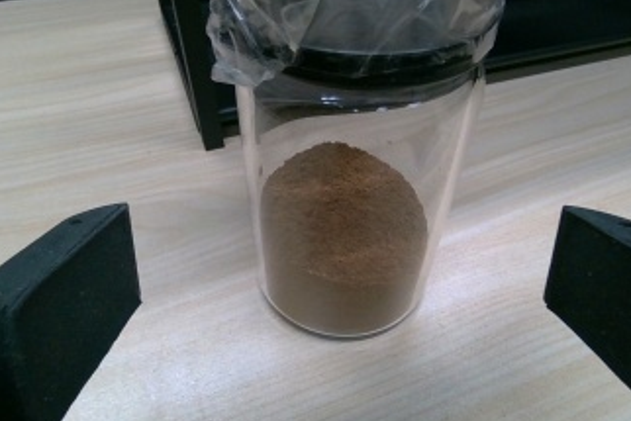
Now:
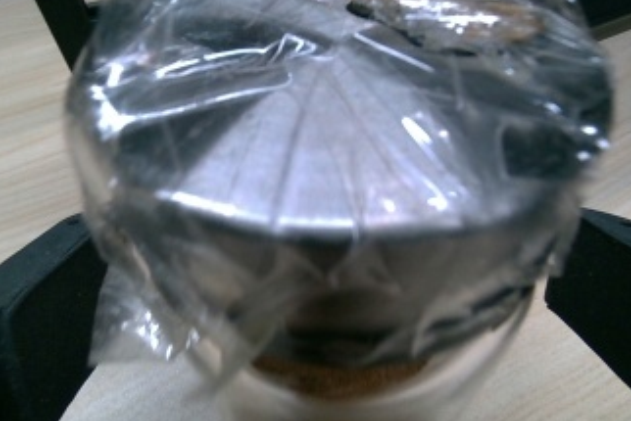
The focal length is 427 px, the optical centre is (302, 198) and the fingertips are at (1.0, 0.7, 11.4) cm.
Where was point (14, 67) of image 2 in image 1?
[108, 38]
